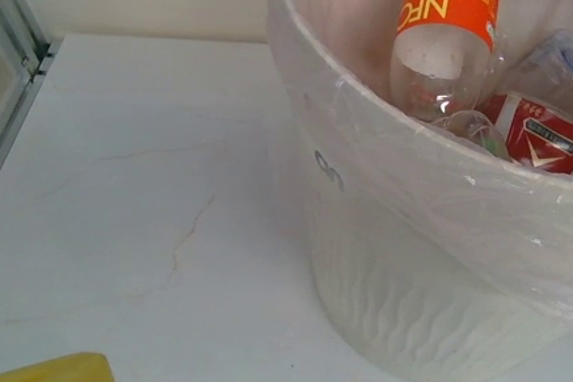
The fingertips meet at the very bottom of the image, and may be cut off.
Query: how far sideways is the orange-labelled bottle at pixel (x=446, y=3) from the tool tip
Tell me briefly.
Result: For the orange-labelled bottle at pixel (x=446, y=3): 1.7 inches right.
Query: Based on this wrist cam shot, is the red-labelled bottle at pixel (x=539, y=131) left of where the TCP is now? Answer yes or no.
Result: no
Query: Looking through the wrist camera, do I go up or down to face the orange-labelled bottle at pixel (x=446, y=3) head-on? Tell me briefly.
Result: Should be up.
Query: Determine if the end effector, advanced 20 inches along its pointing direction, would still be short of the red-labelled bottle at pixel (x=539, y=131). Answer yes or no.
Result: no
Query: how far do the fingers have to go forward to get to the orange-labelled bottle at pixel (x=446, y=3)
Tell me briefly.
Result: Approximately 9.2 inches.
